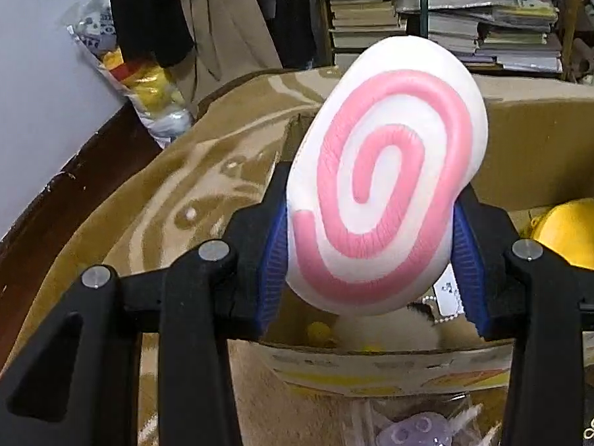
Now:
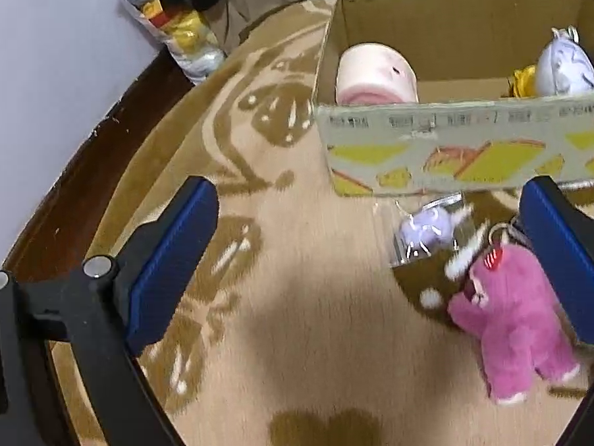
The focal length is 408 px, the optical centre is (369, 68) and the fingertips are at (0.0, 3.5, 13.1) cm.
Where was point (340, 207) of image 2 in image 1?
[299, 404]
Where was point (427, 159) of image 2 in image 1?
[428, 380]
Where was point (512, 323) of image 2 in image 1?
out of view
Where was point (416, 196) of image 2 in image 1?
[406, 399]
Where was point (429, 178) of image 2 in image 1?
[427, 390]
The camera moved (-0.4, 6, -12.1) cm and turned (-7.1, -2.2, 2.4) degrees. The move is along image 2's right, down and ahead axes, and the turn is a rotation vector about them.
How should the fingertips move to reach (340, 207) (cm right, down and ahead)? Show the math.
Match in image 1: (299, 404)
Lens distortion: too large to triangulate
Estimated depth ≈ 33.0 cm
Right of the camera ≈ -2.5 cm
Down from the camera ≈ 11.7 cm
From the fingertips = (right, down, depth) − fingertips = (-2.5, 11.7, 33.0) − (0.0, 3.5, 13.1) = (-2.5, 8.2, 19.9) cm
Is that point where the fingertips would close? no
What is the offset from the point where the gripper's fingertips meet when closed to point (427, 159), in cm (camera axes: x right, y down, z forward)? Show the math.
Match in image 1: (428, 380)
Lens distortion: too large to triangulate
Estimated depth ≈ 29.2 cm
Right of the camera ≈ 4.2 cm
Down from the camera ≈ 6.7 cm
From the fingertips = (right, down, depth) − fingertips = (4.2, 6.7, 29.2) − (0.0, 3.5, 13.1) = (4.2, 3.2, 16.1) cm
Is that point where the fingertips would close? no
